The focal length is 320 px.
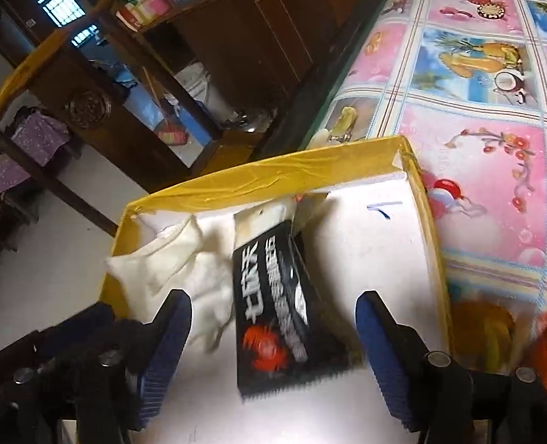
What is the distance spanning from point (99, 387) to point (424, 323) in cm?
16.0

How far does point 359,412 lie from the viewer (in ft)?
0.483

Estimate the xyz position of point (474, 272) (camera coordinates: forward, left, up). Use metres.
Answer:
(0.165, -0.123, -0.032)

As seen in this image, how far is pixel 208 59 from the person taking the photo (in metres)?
1.436

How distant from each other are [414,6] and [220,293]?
418mm

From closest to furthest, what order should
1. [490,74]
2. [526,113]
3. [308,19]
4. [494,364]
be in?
[494,364] → [526,113] → [490,74] → [308,19]

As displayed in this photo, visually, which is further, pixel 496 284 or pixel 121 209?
pixel 121 209

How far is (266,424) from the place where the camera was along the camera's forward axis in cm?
16.4

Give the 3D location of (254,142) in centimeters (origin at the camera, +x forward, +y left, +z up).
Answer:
(78.3, 4.8, 19.9)

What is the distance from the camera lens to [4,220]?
2.636 m

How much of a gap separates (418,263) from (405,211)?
3.8 cm

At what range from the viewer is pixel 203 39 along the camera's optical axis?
1317 mm

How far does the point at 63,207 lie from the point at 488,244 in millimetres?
3035

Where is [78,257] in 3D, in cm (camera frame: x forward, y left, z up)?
(185.4, 131.3, -24.7)

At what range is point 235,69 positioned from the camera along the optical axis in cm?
142.9

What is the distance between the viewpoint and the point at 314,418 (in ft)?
0.510

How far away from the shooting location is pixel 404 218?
0.194 m

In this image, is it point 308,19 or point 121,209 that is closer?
point 308,19

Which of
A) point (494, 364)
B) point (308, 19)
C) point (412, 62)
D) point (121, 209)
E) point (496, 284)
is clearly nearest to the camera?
point (494, 364)

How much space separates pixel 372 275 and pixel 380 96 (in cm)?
17.1

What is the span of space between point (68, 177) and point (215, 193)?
3267 mm

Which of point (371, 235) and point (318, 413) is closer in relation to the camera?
point (318, 413)

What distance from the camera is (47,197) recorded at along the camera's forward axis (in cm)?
279.8
